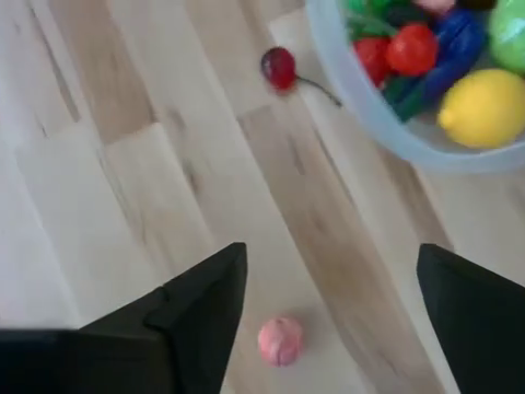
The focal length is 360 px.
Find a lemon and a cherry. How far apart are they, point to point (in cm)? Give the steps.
Lemon: at (485, 107), depth ≈ 18.1 cm
Cherry: at (279, 67), depth ≈ 21.1 cm
Offset in the image plane ≈ 11.3 cm
Depth offset = 21.1 - 18.1 = 3.0 cm
Total distance = √(offset in the image plane² + depth offset²) = √(11.3² + 3.0²) = 11.7 cm
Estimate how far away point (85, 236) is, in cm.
21.2
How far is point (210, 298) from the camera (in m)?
0.075
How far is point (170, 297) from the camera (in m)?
0.069
